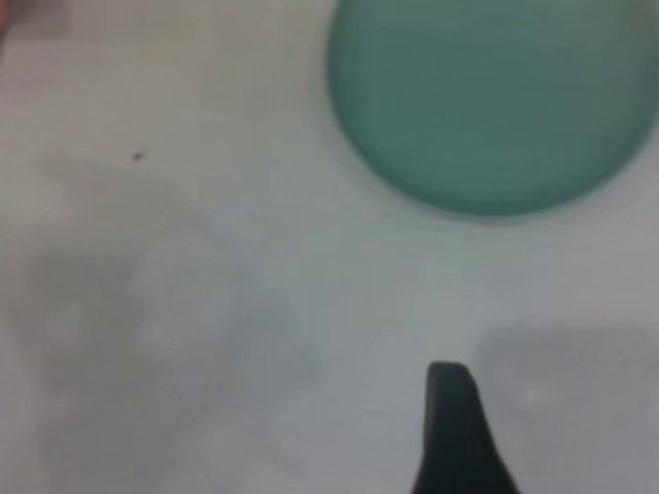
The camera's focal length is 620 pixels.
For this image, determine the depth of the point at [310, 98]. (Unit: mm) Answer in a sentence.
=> The camera sees the point at [310, 98] at a depth of 422 mm.
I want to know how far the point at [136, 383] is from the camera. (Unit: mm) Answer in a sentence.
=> From where the picture was taken, the point at [136, 383] is about 407 mm away.
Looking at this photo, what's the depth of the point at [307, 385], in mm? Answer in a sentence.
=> In this image, the depth of the point at [307, 385] is roughly 386 mm.
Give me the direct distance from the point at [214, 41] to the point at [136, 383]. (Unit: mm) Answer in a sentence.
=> The distance from the point at [214, 41] to the point at [136, 383] is 240 mm.
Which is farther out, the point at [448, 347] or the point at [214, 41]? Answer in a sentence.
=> As for the point at [448, 347] and the point at [214, 41], the farther away is the point at [214, 41].
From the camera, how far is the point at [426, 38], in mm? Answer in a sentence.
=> From where the picture was taken, the point at [426, 38] is about 409 mm away.
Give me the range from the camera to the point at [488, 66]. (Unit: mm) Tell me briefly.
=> The point at [488, 66] is at a depth of 398 mm.
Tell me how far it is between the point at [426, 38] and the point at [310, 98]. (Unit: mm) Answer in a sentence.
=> Taking depth into account, the point at [426, 38] and the point at [310, 98] are 85 mm apart.
